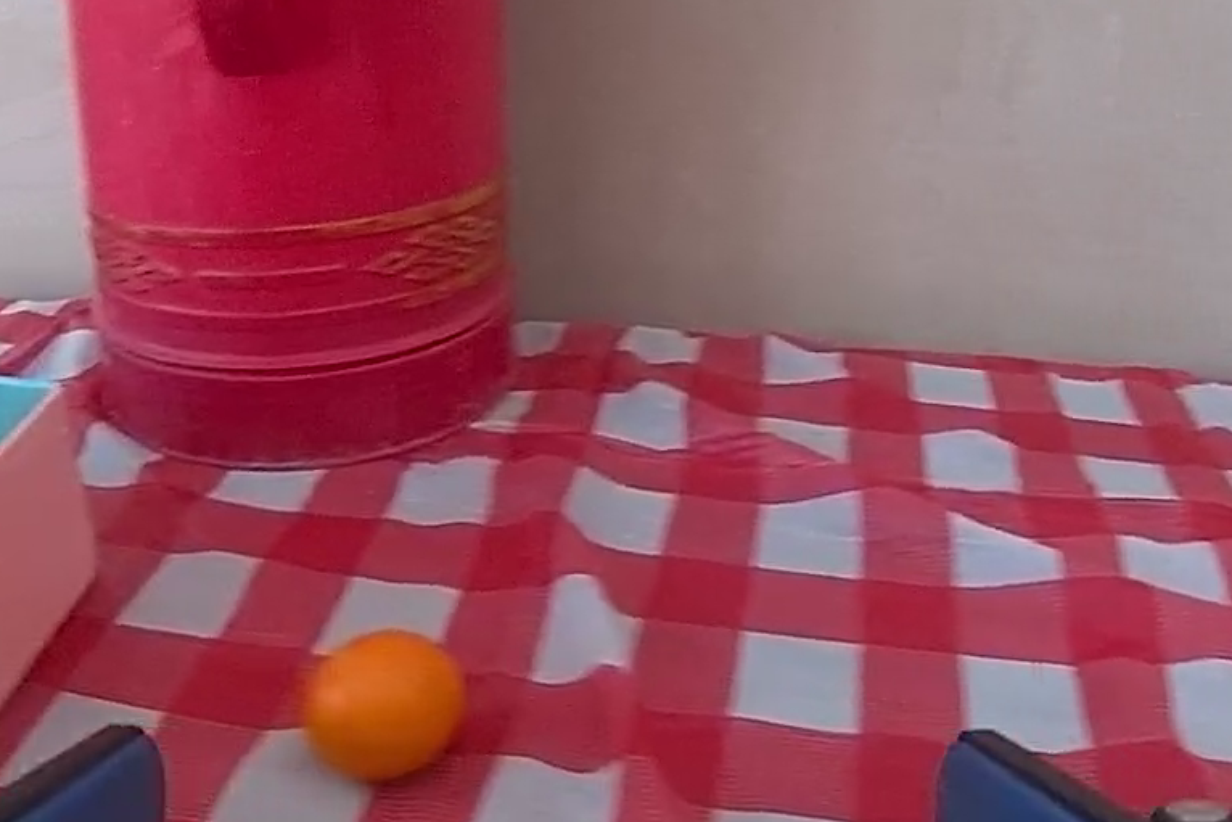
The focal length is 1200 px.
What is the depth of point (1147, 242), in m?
0.442
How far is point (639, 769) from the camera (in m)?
0.249
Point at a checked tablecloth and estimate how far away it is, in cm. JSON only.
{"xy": [1149, 653], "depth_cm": 28.2}
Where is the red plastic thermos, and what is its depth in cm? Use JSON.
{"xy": [296, 10], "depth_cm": 30.5}
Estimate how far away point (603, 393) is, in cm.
41.2
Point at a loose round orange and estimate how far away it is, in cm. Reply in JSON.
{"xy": [385, 702], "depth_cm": 24.1}
